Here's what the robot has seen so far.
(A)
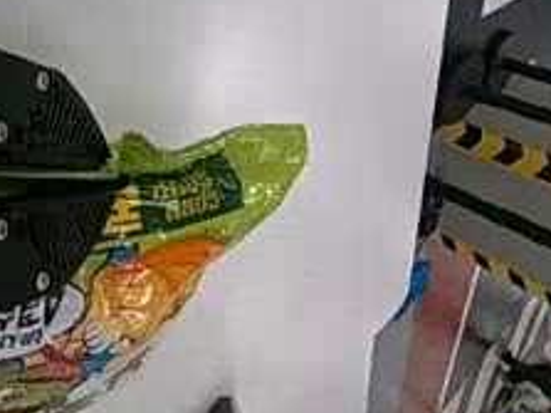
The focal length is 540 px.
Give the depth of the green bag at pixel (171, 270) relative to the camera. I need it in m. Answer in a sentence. The camera is 0.23 meters from the green bag at pixel (171, 270).
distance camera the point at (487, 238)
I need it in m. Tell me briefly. Depth: 2.62 meters.
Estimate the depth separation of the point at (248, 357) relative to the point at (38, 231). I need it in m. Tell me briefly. Estimated 0.37 meters.
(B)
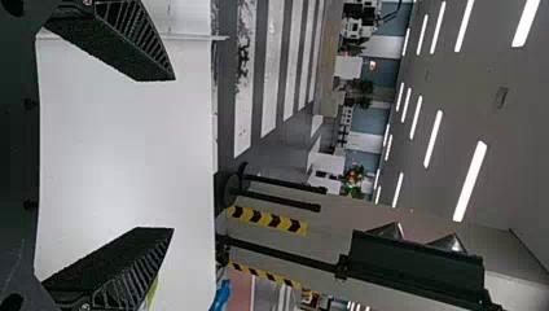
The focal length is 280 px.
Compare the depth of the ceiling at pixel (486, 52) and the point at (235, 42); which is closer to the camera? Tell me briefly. The point at (235, 42), by the look of it.
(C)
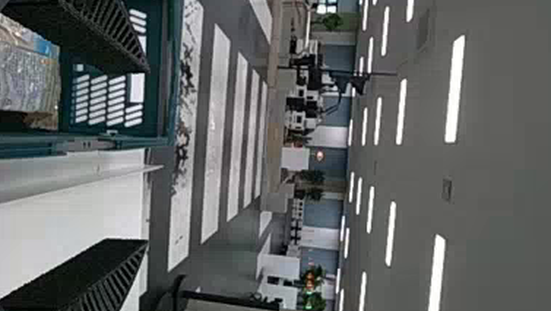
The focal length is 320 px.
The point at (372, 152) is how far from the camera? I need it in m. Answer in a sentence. The point at (372, 152) sits about 9.06 meters away.
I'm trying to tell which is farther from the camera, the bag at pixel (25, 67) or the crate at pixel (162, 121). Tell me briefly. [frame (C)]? The crate.
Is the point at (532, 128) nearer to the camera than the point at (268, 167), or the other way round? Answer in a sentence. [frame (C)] That would be the point at (532, 128).
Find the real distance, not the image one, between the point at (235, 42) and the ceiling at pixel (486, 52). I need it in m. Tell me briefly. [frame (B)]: Best guess: 3.89 meters.
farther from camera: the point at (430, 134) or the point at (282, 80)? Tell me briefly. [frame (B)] the point at (430, 134)
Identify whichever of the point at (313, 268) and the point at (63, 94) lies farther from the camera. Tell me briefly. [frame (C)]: the point at (313, 268)
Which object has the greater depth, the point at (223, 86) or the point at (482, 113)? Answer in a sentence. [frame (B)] That would be the point at (482, 113).
